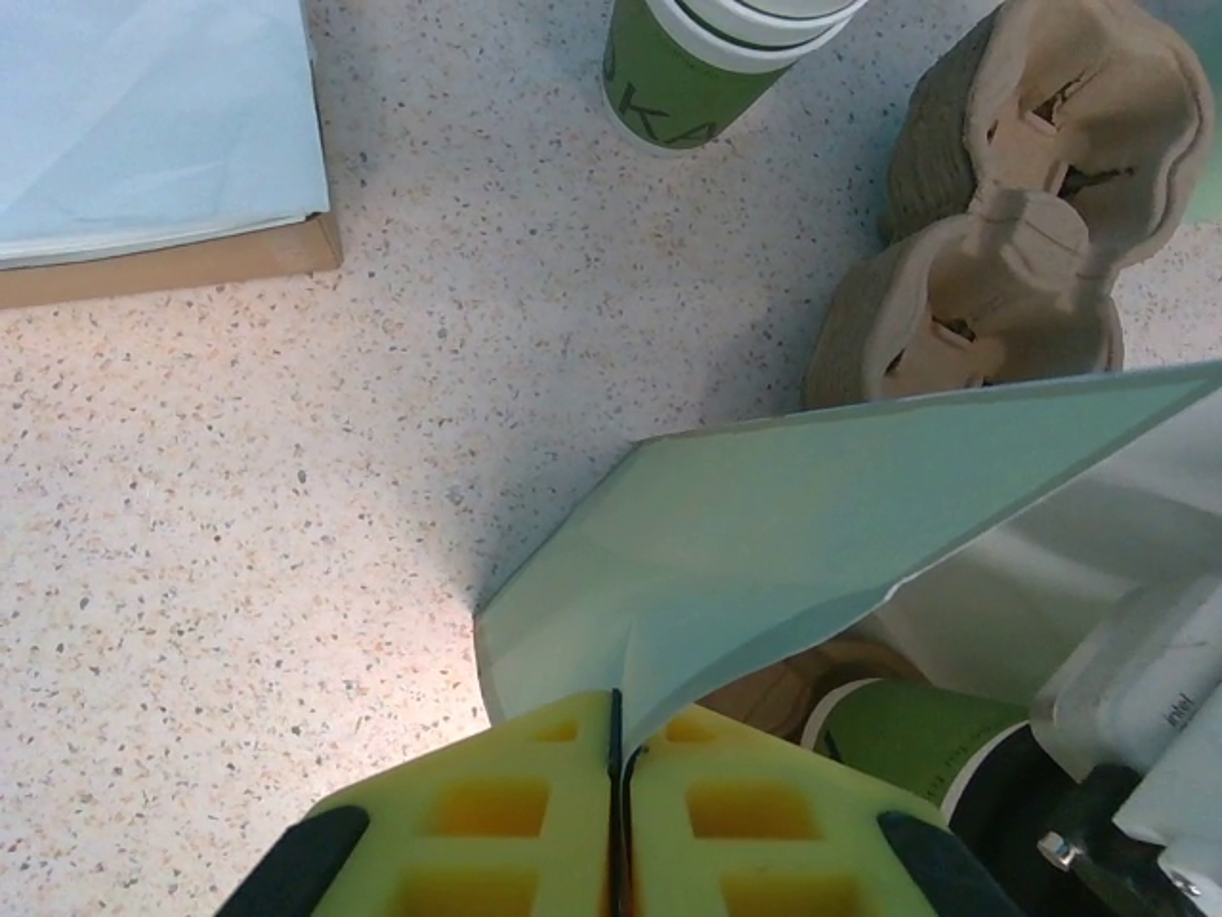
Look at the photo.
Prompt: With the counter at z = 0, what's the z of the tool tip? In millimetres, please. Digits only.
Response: 241

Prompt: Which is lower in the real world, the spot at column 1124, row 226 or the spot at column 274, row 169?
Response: spot at column 274, row 169

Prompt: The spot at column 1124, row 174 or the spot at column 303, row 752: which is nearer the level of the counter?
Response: spot at column 303, row 752

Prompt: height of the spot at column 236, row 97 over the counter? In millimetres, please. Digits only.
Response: 60

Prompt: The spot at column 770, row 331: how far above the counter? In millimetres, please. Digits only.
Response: 0

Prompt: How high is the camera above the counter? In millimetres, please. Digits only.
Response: 333

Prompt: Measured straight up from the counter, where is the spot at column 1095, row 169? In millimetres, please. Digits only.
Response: 70

